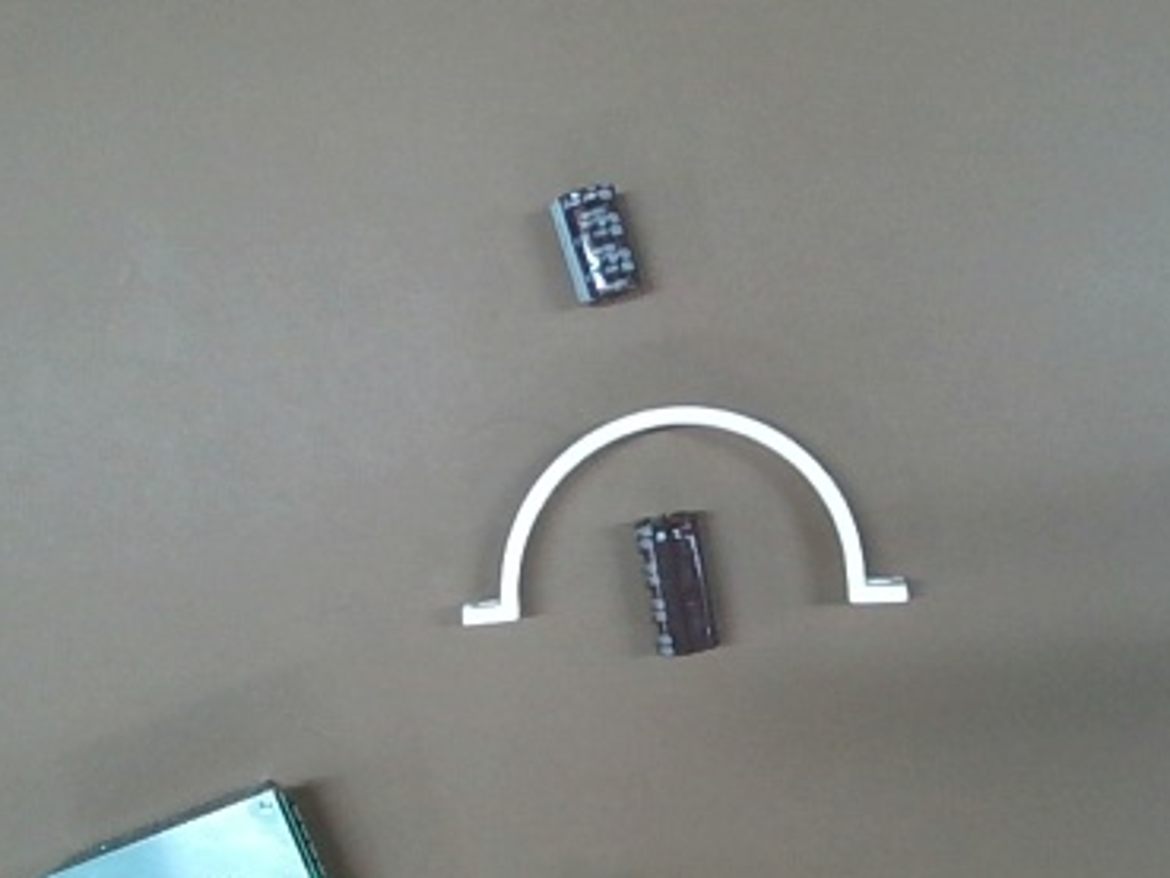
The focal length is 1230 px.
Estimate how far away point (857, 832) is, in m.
0.57
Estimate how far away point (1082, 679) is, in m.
0.56
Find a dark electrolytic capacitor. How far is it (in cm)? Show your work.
Position in the image: (667, 540)
Edges: (665, 513), (687, 654)
Apparent size = √((687 − 665)² + (654 − 513)²) = 143 px
Real size ≈ 6.3 cm
Distance from the camera = focal length × real size / apparent size = 1230 × 6.3 / 143 = 54.2 cm
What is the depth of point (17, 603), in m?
0.58
